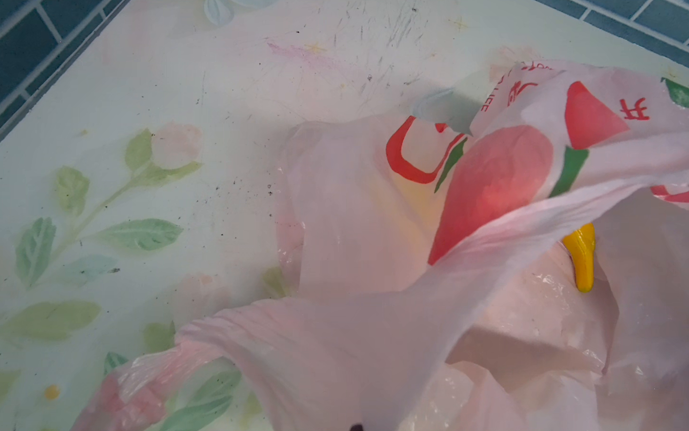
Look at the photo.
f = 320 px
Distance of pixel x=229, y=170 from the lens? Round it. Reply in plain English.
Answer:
In camera coordinates, pixel x=229, y=170 has a depth of 11 inches.
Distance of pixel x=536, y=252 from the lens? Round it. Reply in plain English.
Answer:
In camera coordinates, pixel x=536, y=252 has a depth of 4 inches.
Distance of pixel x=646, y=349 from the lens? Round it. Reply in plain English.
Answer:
In camera coordinates, pixel x=646, y=349 has a depth of 8 inches.
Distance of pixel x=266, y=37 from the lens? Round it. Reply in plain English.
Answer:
In camera coordinates, pixel x=266, y=37 has a depth of 14 inches.
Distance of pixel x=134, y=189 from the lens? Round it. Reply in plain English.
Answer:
In camera coordinates, pixel x=134, y=189 has a depth of 11 inches.
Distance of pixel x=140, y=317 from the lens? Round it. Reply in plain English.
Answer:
In camera coordinates, pixel x=140, y=317 has a depth of 9 inches.
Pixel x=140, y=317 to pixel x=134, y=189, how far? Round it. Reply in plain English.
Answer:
The 3D distance between pixel x=140, y=317 and pixel x=134, y=189 comes to 4 inches.
